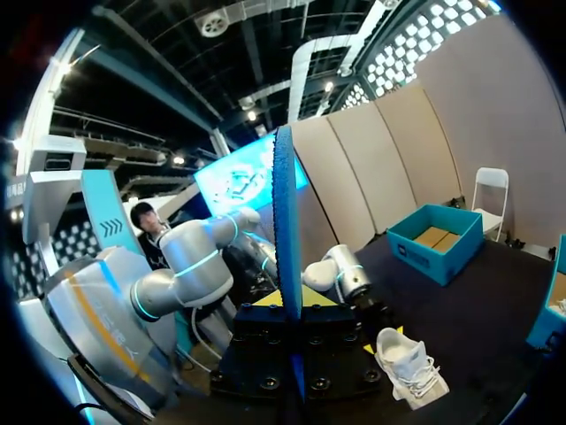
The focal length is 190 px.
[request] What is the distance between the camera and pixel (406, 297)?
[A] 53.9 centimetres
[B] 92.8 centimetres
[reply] A
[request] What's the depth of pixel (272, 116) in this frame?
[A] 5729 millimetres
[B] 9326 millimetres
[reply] A
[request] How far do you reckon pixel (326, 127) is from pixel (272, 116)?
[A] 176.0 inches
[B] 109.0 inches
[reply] A
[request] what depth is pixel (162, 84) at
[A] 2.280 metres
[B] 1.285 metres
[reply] A
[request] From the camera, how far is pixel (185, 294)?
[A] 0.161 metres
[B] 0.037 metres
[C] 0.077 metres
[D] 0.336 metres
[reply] D
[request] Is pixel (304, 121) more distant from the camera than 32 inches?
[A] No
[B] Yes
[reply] B
